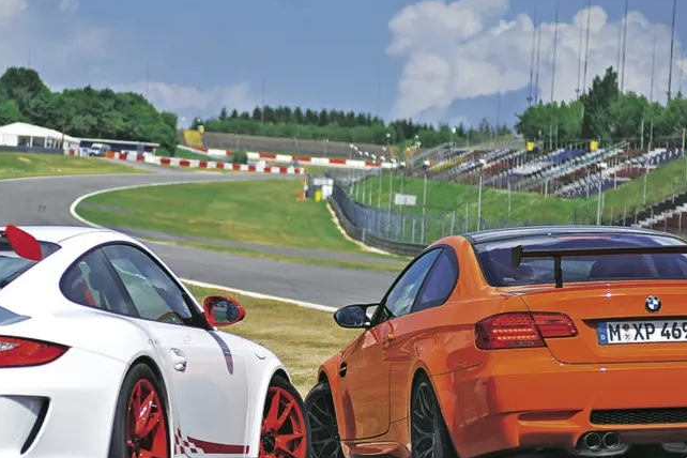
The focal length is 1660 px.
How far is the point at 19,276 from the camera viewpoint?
23.1ft

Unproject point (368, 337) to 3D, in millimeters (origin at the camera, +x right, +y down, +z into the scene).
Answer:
(153, 669, 10252)

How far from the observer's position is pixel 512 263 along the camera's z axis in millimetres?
8718

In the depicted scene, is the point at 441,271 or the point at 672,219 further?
the point at 672,219

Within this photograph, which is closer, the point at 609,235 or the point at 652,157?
the point at 609,235

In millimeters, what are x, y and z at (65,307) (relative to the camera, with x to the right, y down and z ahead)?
(-1172, 333, 6948)

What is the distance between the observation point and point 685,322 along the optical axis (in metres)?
8.38

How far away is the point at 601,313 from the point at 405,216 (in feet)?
170

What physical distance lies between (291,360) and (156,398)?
1473 cm

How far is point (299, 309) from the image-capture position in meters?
29.6

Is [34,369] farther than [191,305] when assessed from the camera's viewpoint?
No

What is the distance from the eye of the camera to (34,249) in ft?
22.3

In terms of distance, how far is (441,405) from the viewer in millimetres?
8626

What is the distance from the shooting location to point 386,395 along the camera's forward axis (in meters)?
9.67

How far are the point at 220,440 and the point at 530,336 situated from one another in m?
1.60

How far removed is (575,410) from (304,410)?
1.91 m

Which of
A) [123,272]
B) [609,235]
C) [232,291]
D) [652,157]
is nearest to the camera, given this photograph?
[123,272]

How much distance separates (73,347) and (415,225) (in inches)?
2050

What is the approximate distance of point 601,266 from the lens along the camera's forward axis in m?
8.97

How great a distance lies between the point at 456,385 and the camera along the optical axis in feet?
27.9

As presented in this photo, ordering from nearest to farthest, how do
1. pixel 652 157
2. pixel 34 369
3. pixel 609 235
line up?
pixel 34 369, pixel 609 235, pixel 652 157

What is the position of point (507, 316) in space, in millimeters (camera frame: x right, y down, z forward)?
(810, 432, 8292)

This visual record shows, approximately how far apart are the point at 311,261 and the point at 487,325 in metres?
39.2
